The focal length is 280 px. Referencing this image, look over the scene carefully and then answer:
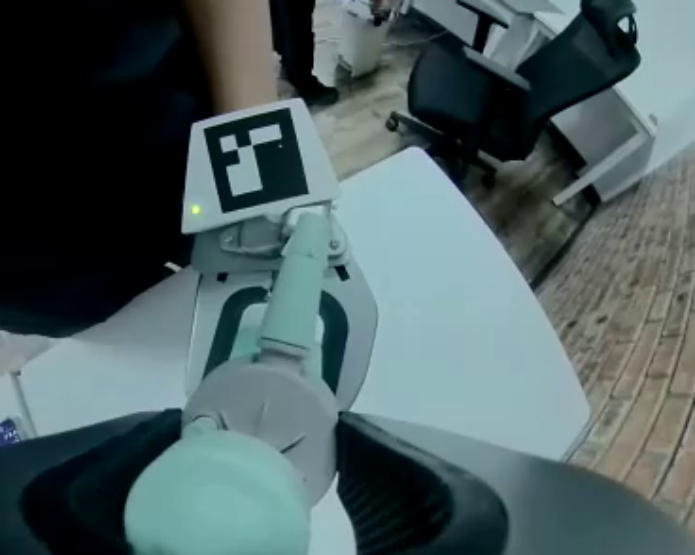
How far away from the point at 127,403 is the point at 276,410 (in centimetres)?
35.0

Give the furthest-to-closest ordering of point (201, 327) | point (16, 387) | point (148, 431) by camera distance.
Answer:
1. point (16, 387)
2. point (201, 327)
3. point (148, 431)

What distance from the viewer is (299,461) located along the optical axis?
82 mm

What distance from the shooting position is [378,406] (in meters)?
0.375

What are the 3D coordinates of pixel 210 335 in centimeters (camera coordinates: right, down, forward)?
(-8.5, 3.7, 16.3)

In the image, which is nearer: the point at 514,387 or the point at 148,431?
the point at 148,431

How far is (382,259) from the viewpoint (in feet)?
1.443

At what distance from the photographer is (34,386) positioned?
0.789 ft

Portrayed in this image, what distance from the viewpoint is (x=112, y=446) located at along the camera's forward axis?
0.045 meters

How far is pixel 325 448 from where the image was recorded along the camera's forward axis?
97 millimetres

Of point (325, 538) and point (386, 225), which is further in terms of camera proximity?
point (386, 225)

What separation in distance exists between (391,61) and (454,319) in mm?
2161

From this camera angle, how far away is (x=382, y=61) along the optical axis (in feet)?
6.023

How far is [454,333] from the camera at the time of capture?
1.426 ft

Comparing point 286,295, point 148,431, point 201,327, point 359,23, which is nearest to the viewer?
point 148,431

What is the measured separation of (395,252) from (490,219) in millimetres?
1336

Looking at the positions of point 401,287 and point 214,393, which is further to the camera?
point 401,287

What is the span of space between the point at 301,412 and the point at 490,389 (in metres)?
0.431

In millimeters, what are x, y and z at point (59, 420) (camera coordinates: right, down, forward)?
(-390, 213, 242)

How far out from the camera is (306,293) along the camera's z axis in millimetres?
104

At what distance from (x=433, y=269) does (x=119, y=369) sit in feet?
1.580

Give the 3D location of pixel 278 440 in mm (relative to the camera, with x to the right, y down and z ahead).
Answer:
(-19, 52, 81)

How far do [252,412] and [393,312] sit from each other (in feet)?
1.157
